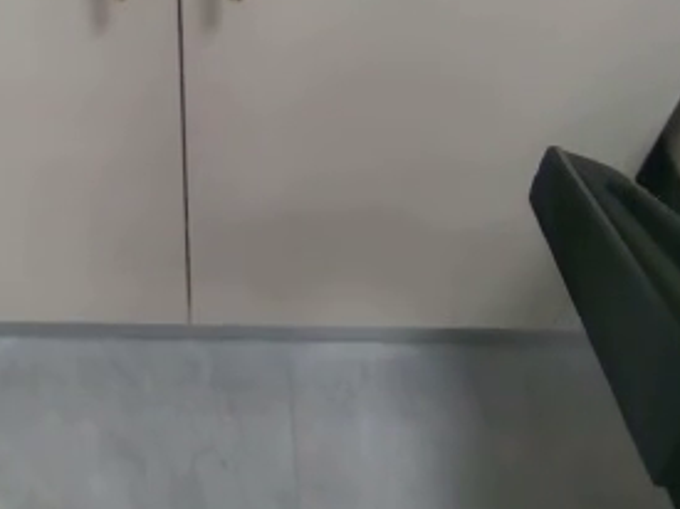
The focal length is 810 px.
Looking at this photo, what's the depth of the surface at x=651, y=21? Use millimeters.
639
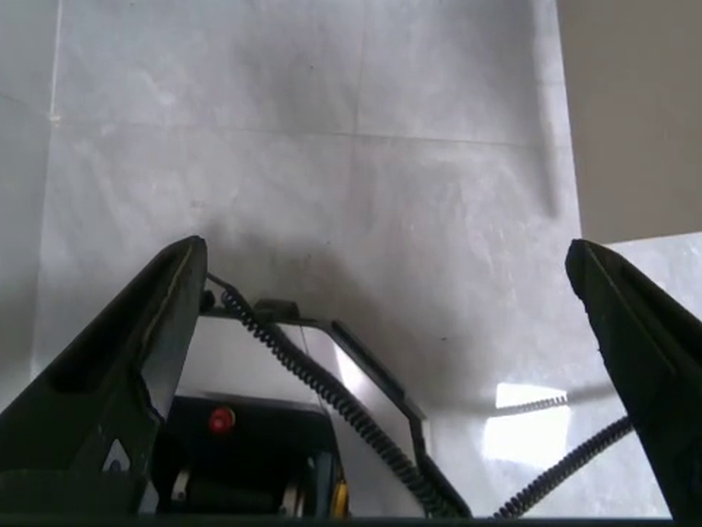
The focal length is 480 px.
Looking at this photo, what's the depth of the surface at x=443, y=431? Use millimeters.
748
